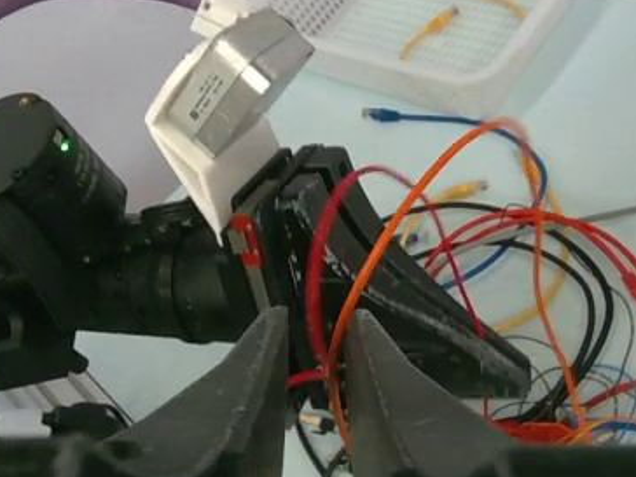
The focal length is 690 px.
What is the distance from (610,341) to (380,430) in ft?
1.756

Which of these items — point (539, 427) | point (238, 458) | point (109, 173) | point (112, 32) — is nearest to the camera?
point (238, 458)

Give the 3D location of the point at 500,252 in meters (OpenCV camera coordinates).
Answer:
(0.171, 0.013, 0.640)

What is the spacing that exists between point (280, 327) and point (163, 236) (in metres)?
0.162

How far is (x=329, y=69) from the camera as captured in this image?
2.700 feet

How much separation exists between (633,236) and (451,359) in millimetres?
413

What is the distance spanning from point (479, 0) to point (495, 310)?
1.386 feet

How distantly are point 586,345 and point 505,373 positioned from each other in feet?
1.072

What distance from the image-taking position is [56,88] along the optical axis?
0.742 metres

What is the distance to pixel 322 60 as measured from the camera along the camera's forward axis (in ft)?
2.663

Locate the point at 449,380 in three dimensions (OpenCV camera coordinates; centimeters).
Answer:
(5.3, 5.7, 27.3)

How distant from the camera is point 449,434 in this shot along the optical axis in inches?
3.13

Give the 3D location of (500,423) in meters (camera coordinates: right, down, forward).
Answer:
(0.146, 0.148, 0.541)

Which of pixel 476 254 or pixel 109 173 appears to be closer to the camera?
pixel 109 173

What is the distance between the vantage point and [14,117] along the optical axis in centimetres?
26.0

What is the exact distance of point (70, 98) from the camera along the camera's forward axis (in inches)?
29.88

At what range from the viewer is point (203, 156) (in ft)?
0.787

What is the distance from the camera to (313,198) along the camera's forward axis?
0.251 meters

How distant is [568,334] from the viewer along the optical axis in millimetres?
578

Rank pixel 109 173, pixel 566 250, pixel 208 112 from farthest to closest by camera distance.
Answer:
pixel 566 250 → pixel 109 173 → pixel 208 112

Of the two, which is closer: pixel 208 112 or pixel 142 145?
pixel 208 112

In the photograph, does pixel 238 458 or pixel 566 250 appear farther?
pixel 566 250

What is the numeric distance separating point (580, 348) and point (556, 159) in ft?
0.685
